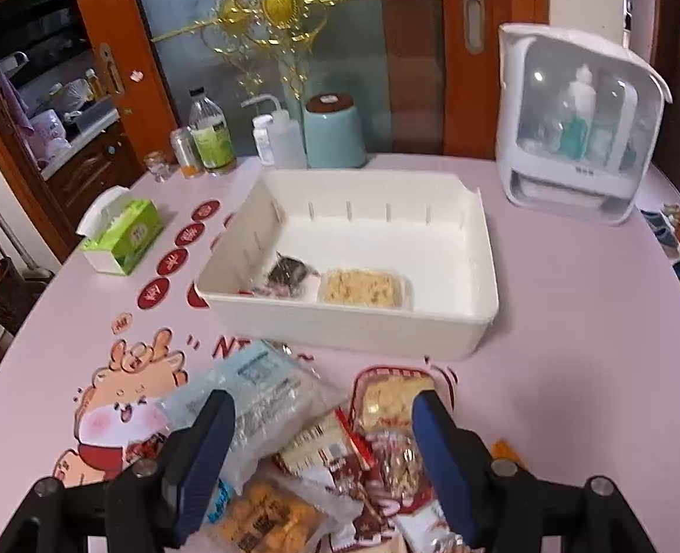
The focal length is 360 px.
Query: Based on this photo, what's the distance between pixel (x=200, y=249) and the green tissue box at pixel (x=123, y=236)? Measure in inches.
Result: About 5.4 in.
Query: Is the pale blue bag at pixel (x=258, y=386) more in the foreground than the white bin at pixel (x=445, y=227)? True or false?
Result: True.
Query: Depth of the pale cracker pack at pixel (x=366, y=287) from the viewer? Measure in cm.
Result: About 41.5 cm.
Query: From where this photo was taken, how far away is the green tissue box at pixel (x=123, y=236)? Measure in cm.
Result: About 51.1 cm.
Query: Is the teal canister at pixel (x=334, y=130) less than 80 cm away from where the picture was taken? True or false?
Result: True.
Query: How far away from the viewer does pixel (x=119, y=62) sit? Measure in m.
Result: About 0.623 m.
